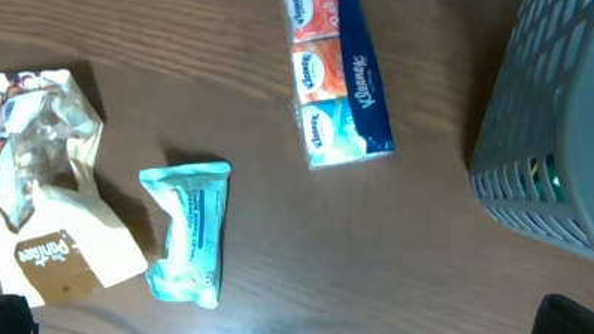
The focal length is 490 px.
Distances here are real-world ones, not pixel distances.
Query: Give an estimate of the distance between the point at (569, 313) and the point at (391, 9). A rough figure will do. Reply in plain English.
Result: Approximately 0.43 m.
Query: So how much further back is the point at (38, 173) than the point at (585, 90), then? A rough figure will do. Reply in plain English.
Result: Just about 0.23 m.
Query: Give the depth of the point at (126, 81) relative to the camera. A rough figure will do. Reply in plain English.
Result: Roughly 0.47 m.
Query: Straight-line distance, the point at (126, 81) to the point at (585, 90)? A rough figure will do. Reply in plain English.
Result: That's roughly 0.40 m.
